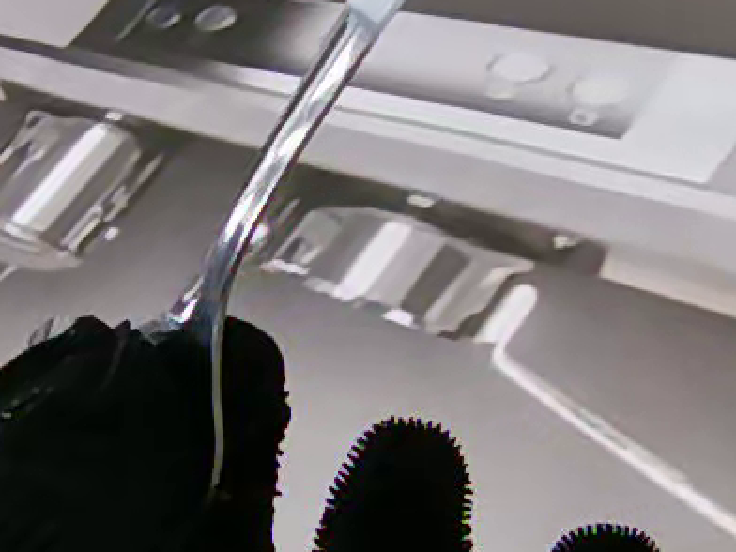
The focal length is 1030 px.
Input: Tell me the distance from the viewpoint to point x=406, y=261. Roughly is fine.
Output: 41 cm.
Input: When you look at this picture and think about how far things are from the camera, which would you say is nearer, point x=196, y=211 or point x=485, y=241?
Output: Point x=485, y=241.
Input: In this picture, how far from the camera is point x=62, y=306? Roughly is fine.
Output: 48 cm.
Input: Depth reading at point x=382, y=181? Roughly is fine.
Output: 45 cm.
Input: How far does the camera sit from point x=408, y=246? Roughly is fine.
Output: 42 cm.
